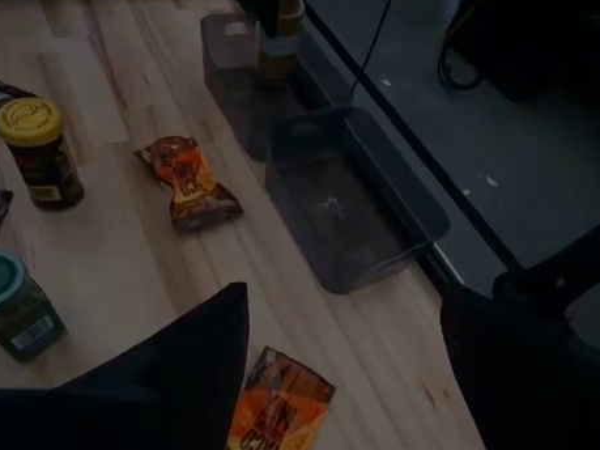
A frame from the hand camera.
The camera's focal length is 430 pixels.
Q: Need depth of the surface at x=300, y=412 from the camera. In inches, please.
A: Approx. 14.6 inches
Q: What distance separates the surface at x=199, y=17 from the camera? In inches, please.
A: Approx. 26.8 inches
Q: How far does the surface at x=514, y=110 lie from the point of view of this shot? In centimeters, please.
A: Approx. 228.1 centimeters
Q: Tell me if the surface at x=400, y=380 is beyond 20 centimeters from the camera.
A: Yes
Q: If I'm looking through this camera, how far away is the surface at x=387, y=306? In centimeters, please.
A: Approx. 46.2 centimeters
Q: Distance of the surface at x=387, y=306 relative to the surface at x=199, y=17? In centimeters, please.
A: Approx. 53.6 centimeters
